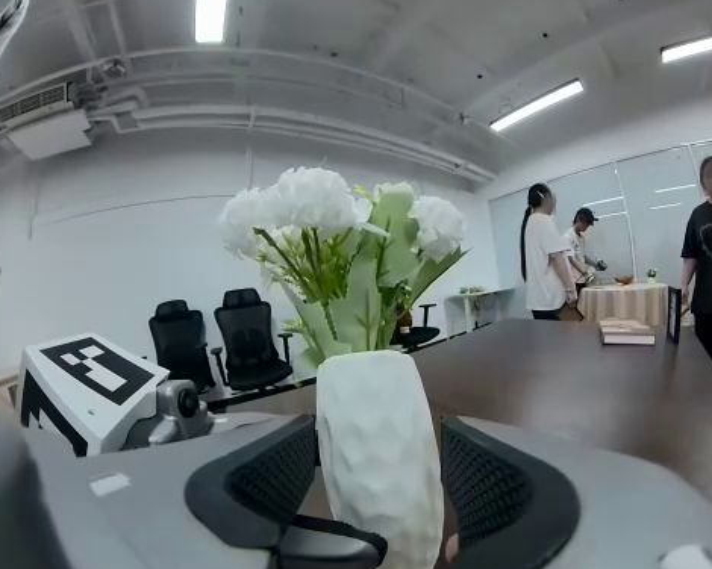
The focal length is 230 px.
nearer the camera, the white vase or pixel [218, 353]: The white vase.
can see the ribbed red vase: No.
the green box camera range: No green box in view.
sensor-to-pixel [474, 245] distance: 11.6 ft.
